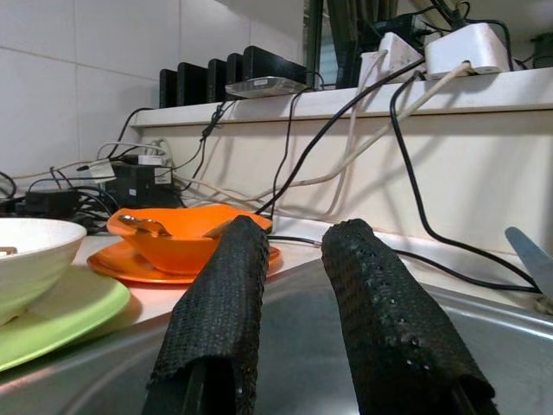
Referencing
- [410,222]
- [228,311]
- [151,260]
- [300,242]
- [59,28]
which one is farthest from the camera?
[59,28]

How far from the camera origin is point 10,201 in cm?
57.1

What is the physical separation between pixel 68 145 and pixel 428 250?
0.803m

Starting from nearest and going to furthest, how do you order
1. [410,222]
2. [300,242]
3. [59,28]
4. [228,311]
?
1. [228,311]
2. [410,222]
3. [300,242]
4. [59,28]

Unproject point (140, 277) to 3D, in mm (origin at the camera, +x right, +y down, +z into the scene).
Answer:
(-141, 76, 361)

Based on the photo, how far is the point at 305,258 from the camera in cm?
48.8

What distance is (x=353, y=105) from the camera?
45.9 centimetres

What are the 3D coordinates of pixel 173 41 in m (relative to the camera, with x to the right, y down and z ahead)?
(-0.289, -0.457, 0.975)

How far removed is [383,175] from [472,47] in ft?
0.622

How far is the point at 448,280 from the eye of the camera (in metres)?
0.421

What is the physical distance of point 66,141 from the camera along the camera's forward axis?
0.813m

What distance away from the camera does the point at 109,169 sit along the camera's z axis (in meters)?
0.750

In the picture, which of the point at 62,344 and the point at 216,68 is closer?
the point at 62,344

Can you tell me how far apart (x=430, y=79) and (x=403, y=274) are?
1.369 feet

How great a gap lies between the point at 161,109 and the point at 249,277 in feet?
2.734

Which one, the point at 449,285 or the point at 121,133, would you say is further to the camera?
the point at 121,133

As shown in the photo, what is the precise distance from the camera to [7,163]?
739 millimetres

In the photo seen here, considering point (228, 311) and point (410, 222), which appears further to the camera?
point (410, 222)

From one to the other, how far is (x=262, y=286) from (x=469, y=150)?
430 millimetres

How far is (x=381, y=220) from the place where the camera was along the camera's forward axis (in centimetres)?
50.8

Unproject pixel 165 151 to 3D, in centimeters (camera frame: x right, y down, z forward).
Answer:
(-26.3, -12.5, 82.7)

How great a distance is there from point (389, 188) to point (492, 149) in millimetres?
136

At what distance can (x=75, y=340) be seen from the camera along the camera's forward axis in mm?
258
